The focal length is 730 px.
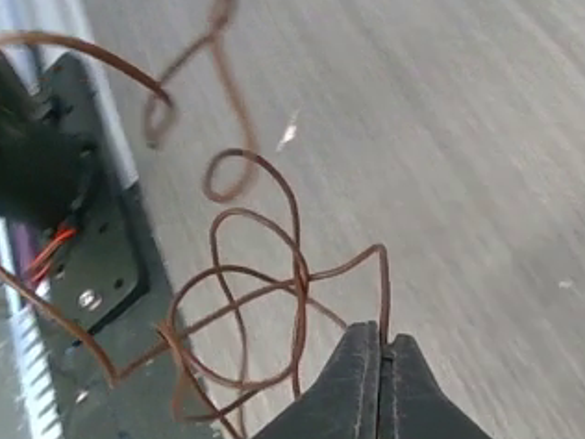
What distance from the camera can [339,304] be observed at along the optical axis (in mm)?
322

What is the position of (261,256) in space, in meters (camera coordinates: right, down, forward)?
(-0.014, 0.018, 0.359)

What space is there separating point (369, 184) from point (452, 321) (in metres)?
0.08

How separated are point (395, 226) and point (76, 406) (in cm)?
21.3

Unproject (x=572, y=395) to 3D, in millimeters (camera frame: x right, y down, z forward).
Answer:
(100, 63, 244)

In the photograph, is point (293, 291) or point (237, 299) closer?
point (293, 291)

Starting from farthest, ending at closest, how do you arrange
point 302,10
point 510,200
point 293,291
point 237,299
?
point 302,10
point 237,299
point 293,291
point 510,200

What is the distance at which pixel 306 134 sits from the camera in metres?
0.36

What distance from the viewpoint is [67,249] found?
44.8 centimetres

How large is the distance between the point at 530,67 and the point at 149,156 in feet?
0.77

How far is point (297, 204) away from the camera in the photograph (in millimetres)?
354

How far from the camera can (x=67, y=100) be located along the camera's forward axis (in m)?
0.49

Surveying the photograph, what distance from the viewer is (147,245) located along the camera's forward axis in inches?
16.33

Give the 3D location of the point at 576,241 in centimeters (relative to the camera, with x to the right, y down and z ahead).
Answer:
(10.6, 0.8, 25.9)

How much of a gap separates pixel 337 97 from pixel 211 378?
149mm

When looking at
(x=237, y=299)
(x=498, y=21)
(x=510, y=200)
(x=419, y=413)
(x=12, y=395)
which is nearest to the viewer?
(x=419, y=413)

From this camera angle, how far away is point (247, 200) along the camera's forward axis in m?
0.38

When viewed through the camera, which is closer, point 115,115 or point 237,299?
point 237,299

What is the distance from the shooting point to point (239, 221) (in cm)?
37.6

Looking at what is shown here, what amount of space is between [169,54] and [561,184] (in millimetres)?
268

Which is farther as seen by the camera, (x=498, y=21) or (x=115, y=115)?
(x=115, y=115)

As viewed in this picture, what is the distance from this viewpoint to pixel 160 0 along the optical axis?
0.48 m

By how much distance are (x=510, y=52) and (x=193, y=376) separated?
21.1cm
